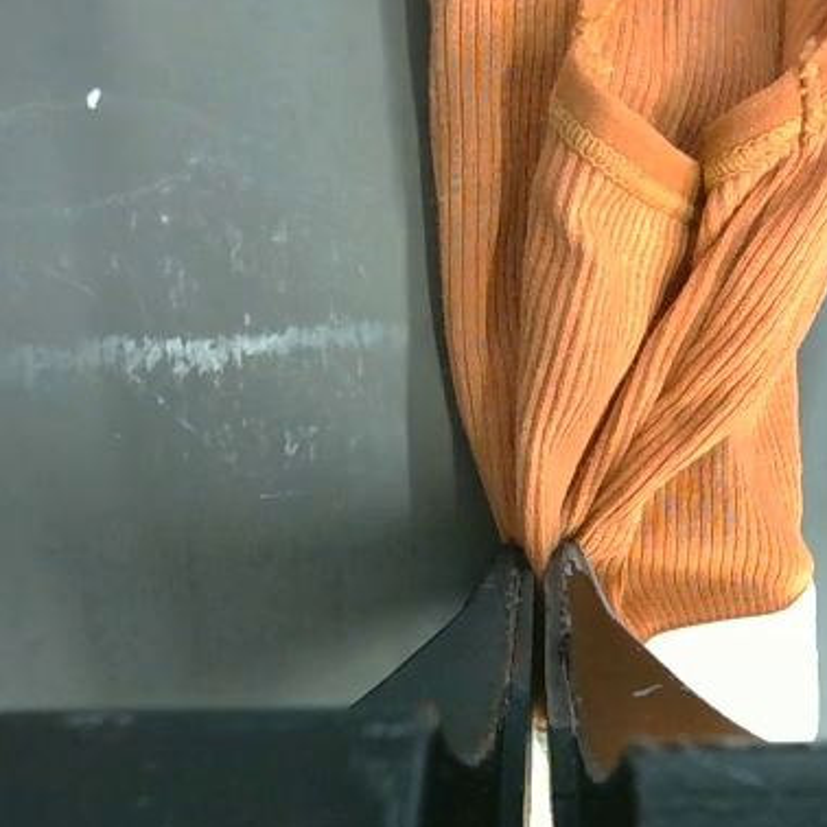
Could you tell me how far to the left or right the orange cloth at column 657, row 92 is from the fingers? (Unit: mm) Tell me briefly. -> Close to 18 mm to the right.
I'd like the distance from the camera to the orange cloth at column 657, row 92. (Unit: mm) Tell me briefly. -> Its depth is about 135 mm.
